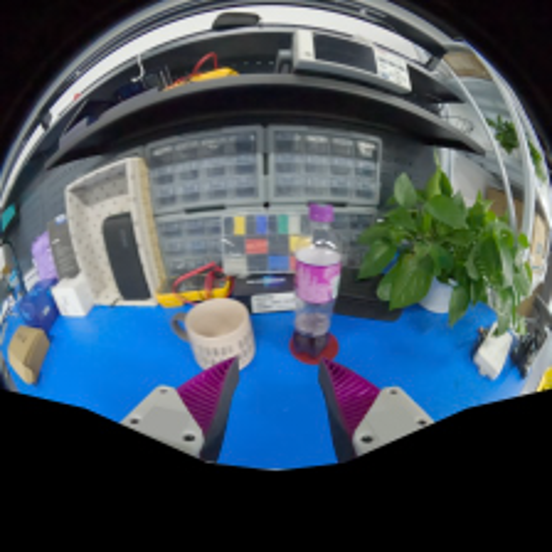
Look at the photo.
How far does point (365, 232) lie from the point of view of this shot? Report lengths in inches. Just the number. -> 17
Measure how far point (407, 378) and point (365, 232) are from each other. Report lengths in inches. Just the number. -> 12
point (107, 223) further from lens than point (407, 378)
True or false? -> true
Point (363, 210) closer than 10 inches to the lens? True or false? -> false
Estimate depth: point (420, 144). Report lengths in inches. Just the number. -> 20
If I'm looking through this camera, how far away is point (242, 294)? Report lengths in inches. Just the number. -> 17
